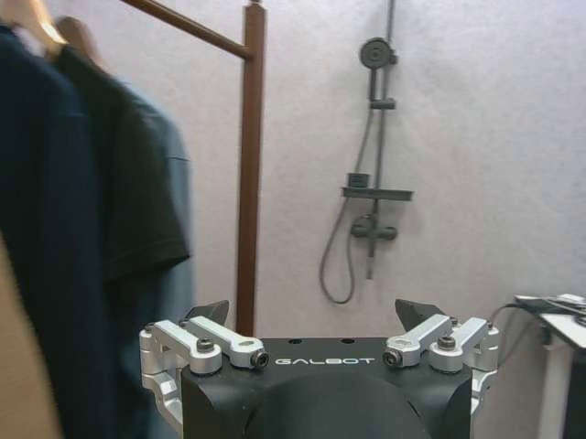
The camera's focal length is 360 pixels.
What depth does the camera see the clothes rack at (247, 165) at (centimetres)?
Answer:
82.6 cm.
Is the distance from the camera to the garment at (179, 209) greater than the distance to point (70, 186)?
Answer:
Yes.
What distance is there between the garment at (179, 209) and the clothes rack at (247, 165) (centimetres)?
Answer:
47.5 cm.
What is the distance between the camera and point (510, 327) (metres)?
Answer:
1.430 m.
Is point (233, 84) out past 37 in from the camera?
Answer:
Yes.
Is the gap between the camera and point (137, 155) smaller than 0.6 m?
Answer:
Yes.
